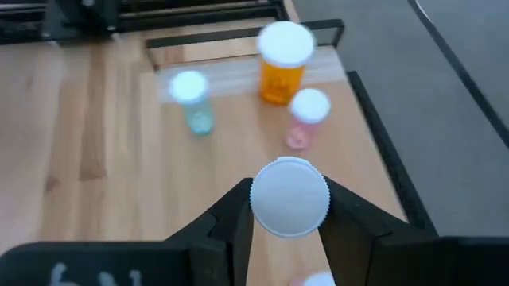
1. Using a camera-centered coordinate system with x right, y up, z backward, where is the small pink bottle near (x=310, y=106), in cm?
3.7, 2.7, -18.1
